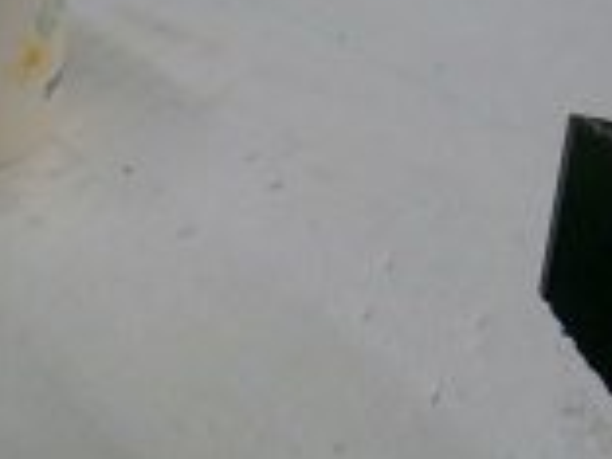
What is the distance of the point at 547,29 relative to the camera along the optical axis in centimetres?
33.0

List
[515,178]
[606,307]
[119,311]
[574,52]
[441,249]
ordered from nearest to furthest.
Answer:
1. [606,307]
2. [119,311]
3. [441,249]
4. [515,178]
5. [574,52]

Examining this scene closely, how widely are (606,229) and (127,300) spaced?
138 mm

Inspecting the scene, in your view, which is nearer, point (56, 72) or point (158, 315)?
point (158, 315)

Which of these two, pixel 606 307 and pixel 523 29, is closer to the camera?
pixel 606 307

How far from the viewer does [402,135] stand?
0.903 ft

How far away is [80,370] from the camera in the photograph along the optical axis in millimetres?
199

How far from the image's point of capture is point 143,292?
0.716ft

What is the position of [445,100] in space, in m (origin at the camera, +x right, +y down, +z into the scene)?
(0.045, -0.043, 0.291)

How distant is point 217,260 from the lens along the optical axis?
0.229 metres

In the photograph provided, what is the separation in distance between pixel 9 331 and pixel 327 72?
146 mm

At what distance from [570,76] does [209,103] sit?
12.6cm

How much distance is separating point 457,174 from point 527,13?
0.105 m

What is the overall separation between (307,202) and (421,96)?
6.7cm

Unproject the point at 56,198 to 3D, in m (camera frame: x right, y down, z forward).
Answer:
(-0.072, -0.009, 0.240)

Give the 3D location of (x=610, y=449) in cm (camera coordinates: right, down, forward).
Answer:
(6.6, 4.9, 20.0)

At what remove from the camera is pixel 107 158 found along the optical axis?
254 mm

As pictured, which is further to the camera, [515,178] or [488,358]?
[515,178]

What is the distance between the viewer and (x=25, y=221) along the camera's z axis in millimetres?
232

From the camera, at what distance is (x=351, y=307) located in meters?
0.222

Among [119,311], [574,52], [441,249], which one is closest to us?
[119,311]

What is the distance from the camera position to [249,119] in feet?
0.903
